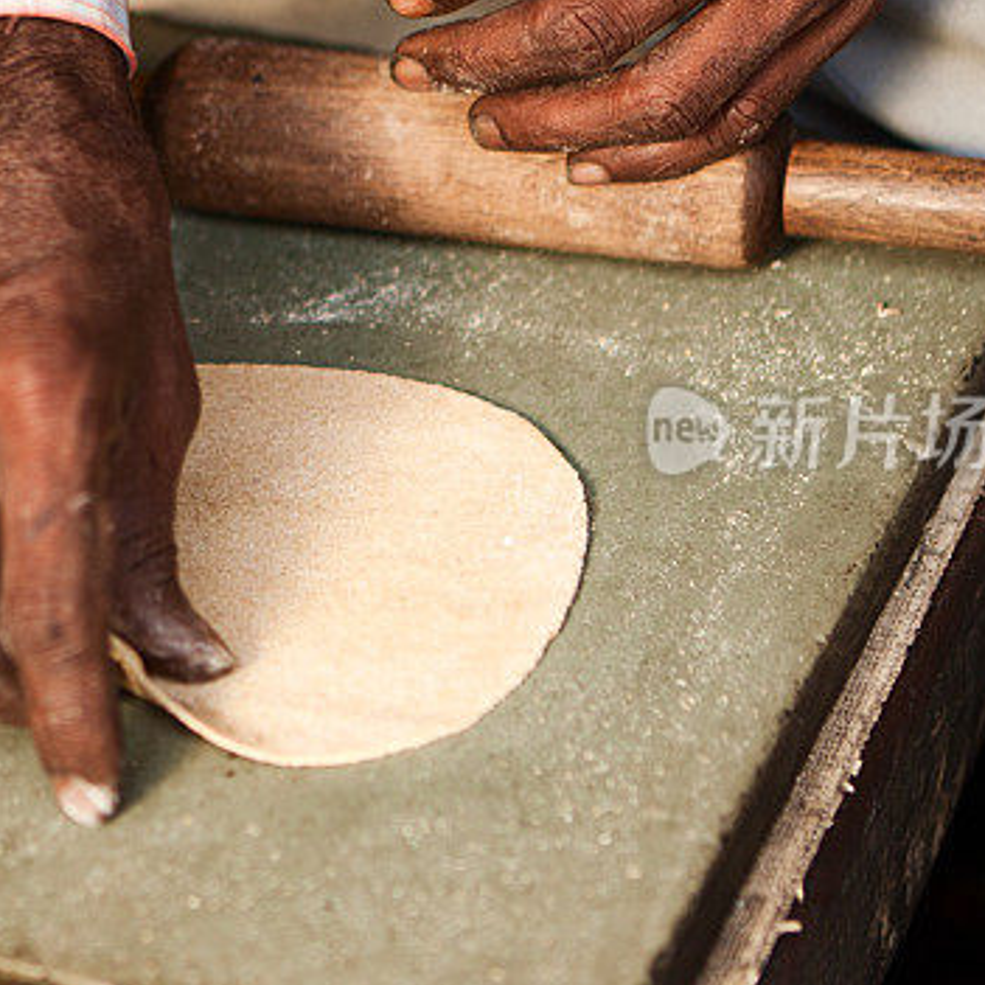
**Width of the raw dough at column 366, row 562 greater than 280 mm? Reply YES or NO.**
NO

